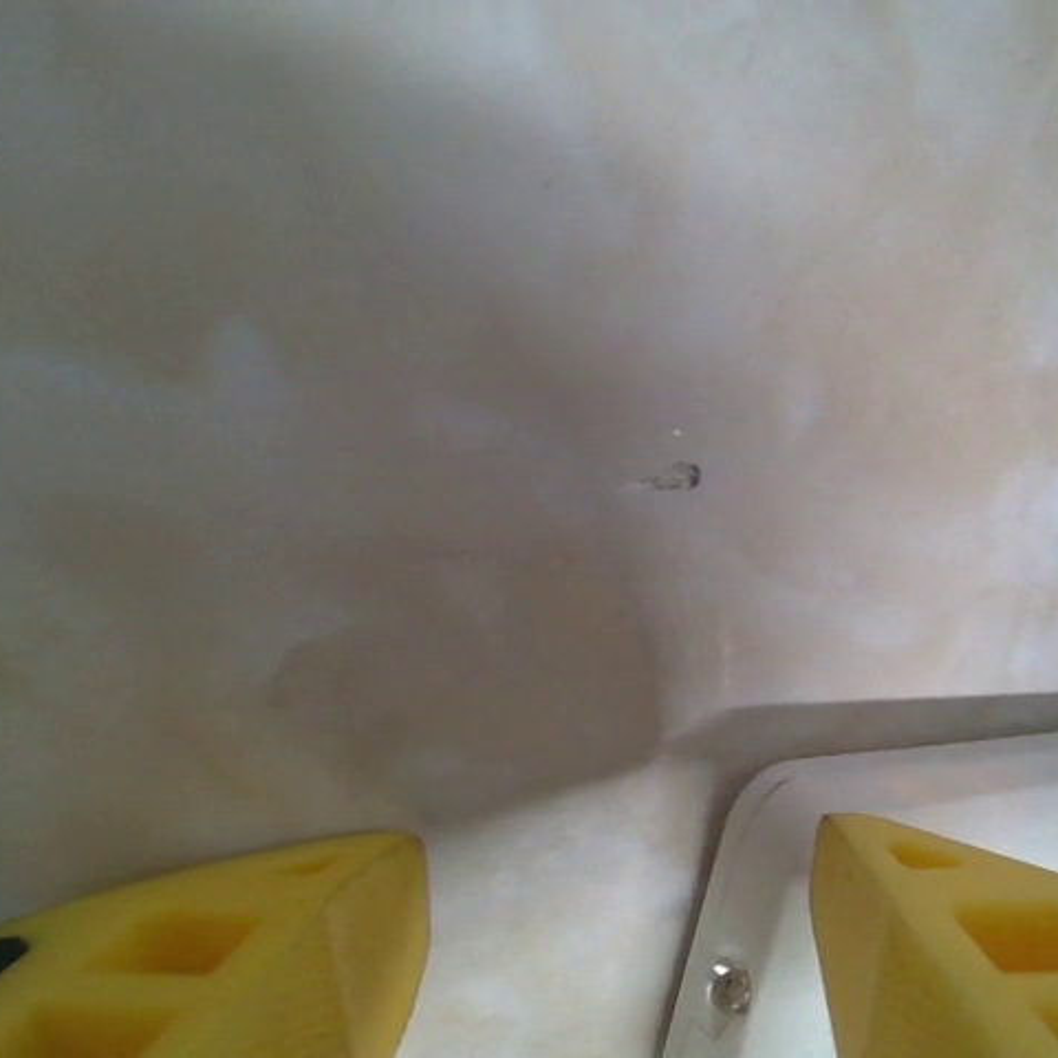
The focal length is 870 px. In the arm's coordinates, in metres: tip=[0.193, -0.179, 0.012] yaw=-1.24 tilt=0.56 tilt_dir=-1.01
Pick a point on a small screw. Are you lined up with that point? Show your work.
Small screw: pixel (730, 990)
Where the gripper would land: (592, 831)
Gap right in the picture ≈ 0.011 m
Gap up in the picture ≈ -0.020 m
Picture right, in the arm's axes = (cos(yaw), sin(yaw)) = (cos(-1.24), sin(-1.24)) = (0.325, -0.946)
Picture up, in the arm's axes = (-sin(yaw), cos(yaw)) = (0.946, 0.325)
Move = gap right · picture right + gap up · picture up = 0.011 · (0.325, -0.946) + (-0.020) · (0.946, 0.325) = (-0.015, -0.017) m
Goal = tip + move = (0.193, -0.179) + (-0.015, -0.017) = (0.178, -0.196) m
Distance to move = √((-0.015)² + (-0.017)²) = 0.023 m
Lined up (within 0.02 m)? 0.023 ≥ 0.02, so no
